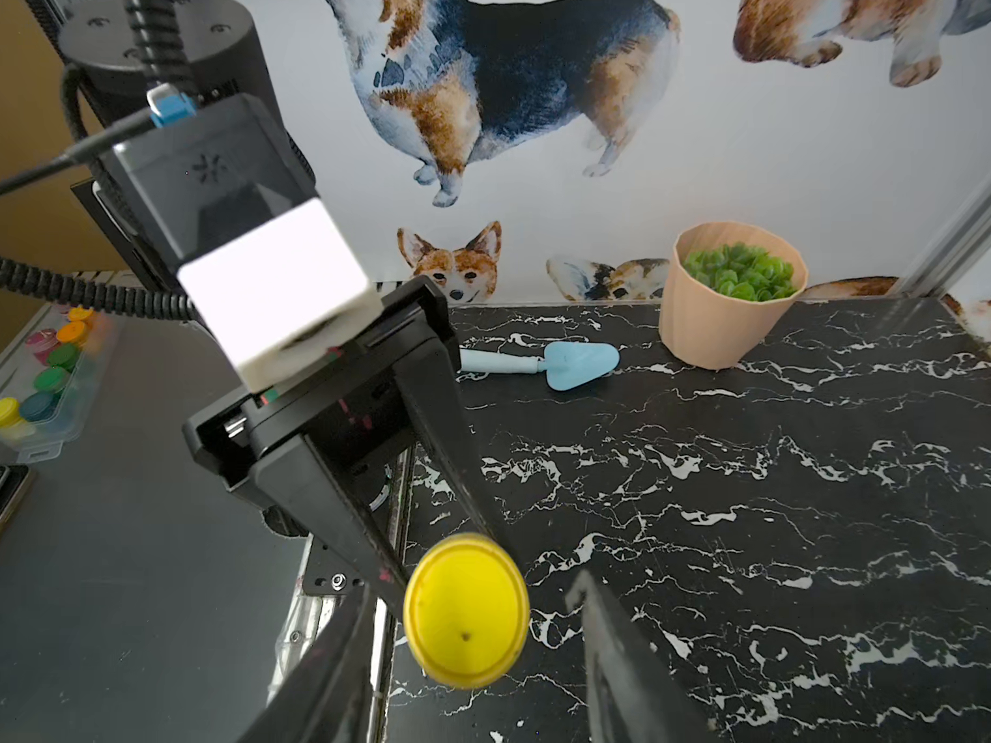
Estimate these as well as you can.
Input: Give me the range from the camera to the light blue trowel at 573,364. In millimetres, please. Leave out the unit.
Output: 535
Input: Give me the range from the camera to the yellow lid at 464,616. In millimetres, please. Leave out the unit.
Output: 112
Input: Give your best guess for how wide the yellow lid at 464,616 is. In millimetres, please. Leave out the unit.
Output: 32
